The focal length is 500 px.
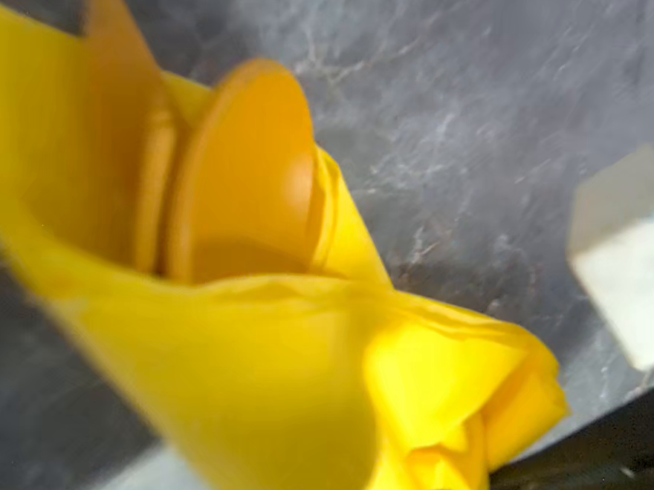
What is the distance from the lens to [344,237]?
10.3cm

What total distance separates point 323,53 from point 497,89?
0.05 metres

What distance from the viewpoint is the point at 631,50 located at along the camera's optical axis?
152 mm

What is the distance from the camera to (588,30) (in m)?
0.14

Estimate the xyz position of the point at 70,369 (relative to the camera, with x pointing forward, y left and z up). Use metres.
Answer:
(0.100, 0.040, -0.019)

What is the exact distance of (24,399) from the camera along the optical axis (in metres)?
0.10

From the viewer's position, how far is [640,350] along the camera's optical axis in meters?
0.08

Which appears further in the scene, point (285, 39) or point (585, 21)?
point (585, 21)

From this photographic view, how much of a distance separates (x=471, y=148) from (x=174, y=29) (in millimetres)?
72

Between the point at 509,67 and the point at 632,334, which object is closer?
the point at 632,334

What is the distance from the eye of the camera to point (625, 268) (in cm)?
7.3

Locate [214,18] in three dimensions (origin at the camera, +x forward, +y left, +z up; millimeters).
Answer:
(94, 17, 36)

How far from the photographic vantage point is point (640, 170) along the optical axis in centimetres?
8.0

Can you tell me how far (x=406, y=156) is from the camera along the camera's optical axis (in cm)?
12.0

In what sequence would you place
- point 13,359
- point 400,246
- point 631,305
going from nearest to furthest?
point 631,305 → point 13,359 → point 400,246

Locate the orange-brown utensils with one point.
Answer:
(244, 183)

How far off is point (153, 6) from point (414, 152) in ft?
0.19

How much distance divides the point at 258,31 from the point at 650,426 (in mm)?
128
